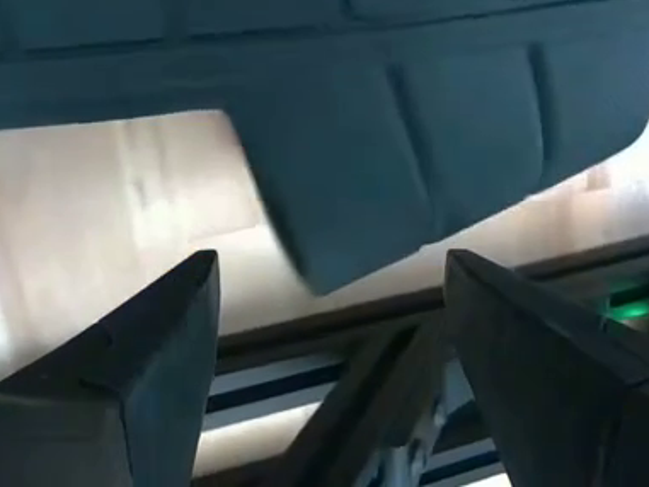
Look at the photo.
| sensor-to-ribbed sole at (263,62) distance | 8.1 centimetres. |
| the ribbed sole at (263,62) lateral offset from jaws | 1.5 centimetres to the left. |
| wrist image vertical delta from the gripper axis to the ribbed sole at (263,62) | 4.3 centimetres up. |
